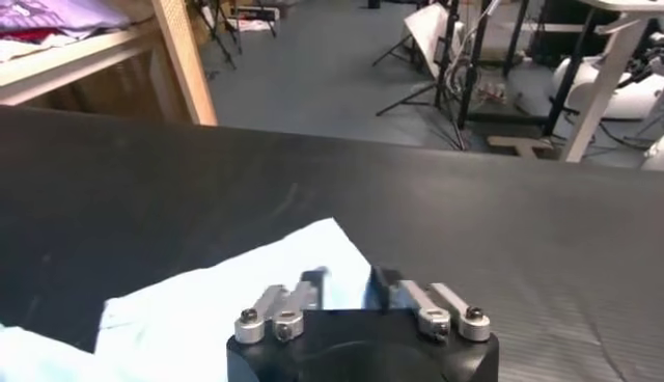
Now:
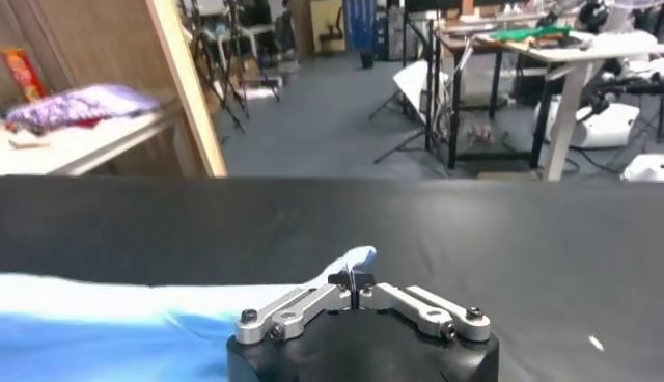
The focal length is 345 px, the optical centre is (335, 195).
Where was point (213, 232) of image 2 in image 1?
[187, 214]
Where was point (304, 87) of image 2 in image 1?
[303, 24]
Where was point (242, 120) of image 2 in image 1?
[233, 55]
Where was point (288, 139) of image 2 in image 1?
[284, 81]
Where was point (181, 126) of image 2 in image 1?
[159, 52]
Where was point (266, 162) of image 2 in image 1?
[258, 104]
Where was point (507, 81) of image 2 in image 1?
[526, 36]
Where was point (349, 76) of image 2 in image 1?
[352, 15]
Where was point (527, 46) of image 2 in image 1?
out of view
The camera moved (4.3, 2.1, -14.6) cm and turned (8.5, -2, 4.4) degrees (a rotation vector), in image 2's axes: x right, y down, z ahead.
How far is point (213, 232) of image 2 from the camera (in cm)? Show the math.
Match in image 1: (187, 214)
Lens distortion: small
Corrected for the turn = (187, 214) rotated by (-8.5, 2, -4.4) degrees = (202, 276)
Disparity in y = 276 - 232 = 44 px
Pixels from centre = 276 - 195 = 81 px
Depth = (focal length * move down - pixels from centre * move ahead) / disparity = (345 * 2.1 - 81 * (-14.6)) / 44 = (724.5 - (-1182.6)) / 44 = 1907.1 / 44 = 43.3 cm
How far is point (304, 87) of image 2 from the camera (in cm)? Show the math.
Match in image 1: (303, 24)
Lens distortion: small
Corrected for the turn = (303, 24) rotated by (-8.5, 2, -4.4) degrees = (306, 86)
Disparity in x = 306 - 304 = 2 px, too small to triangulate
Estimated depth: about 462.3 cm
